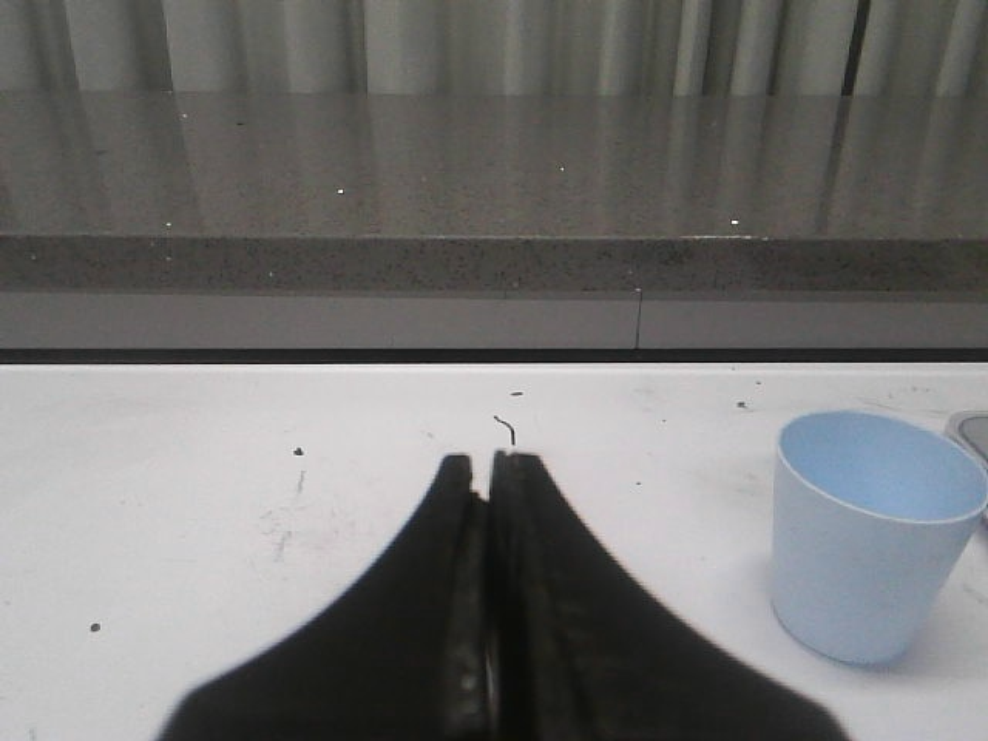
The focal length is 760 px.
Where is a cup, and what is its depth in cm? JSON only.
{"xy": [880, 497], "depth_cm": 32.4}
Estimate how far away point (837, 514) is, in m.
0.275
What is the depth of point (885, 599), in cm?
28.5
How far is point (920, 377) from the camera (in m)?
0.529
